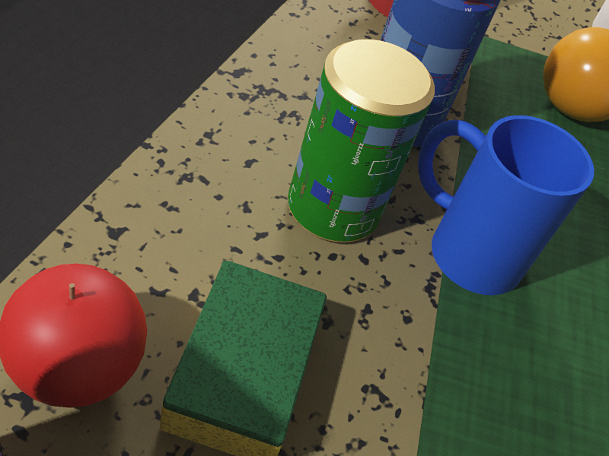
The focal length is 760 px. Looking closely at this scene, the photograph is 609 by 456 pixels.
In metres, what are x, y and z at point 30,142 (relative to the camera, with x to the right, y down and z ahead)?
(-0.558, -0.175, 1.543)

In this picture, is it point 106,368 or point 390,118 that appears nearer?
point 106,368

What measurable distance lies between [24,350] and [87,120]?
4.388 ft

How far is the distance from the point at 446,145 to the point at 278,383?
27.8 centimetres

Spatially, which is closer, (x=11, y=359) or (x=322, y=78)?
(x=11, y=359)

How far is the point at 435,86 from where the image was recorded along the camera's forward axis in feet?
1.742

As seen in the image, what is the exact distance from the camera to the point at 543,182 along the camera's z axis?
19.46 inches

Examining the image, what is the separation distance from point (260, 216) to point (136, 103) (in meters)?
1.250

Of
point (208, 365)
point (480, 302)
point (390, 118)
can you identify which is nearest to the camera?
point (208, 365)

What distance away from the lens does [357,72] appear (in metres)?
0.429

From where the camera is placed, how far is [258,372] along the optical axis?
0.395m

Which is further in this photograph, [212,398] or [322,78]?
[322,78]

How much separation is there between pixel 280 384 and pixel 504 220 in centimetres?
16.7

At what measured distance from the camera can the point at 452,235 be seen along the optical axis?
489mm

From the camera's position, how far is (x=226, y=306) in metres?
0.418

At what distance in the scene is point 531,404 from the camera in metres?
0.455

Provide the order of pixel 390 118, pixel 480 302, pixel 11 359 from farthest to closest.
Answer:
pixel 480 302
pixel 390 118
pixel 11 359

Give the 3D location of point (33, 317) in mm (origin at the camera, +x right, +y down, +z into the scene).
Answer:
(-127, 42, 355)

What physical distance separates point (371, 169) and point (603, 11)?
0.424m

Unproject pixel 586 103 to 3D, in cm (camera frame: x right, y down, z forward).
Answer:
(22.7, -10.0, 60.9)

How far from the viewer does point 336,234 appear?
1.627 ft

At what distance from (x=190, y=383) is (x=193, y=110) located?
0.244 m

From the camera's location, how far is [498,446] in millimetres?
432
